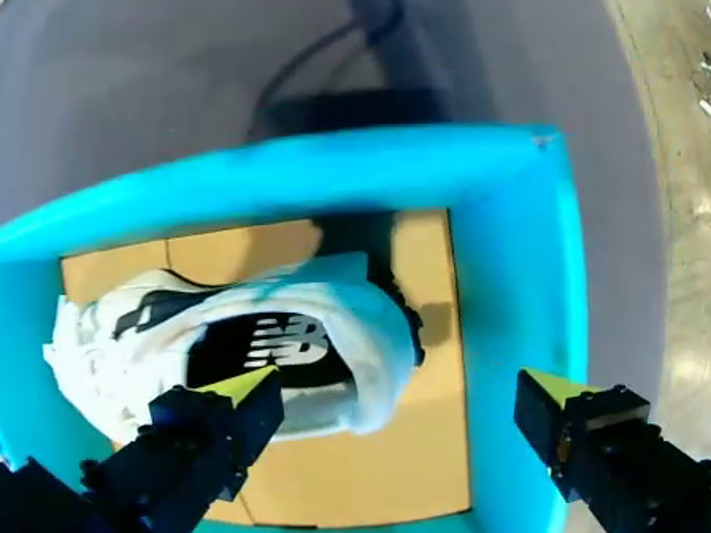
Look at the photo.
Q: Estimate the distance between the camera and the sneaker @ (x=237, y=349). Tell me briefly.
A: Approximately 19.0cm.
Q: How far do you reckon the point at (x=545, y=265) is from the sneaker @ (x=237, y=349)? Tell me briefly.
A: Close to 17.0cm.
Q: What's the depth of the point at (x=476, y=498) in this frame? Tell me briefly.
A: Estimated at 23.4cm.
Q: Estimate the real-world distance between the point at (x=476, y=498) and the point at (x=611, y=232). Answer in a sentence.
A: They're about 26.8cm apart.
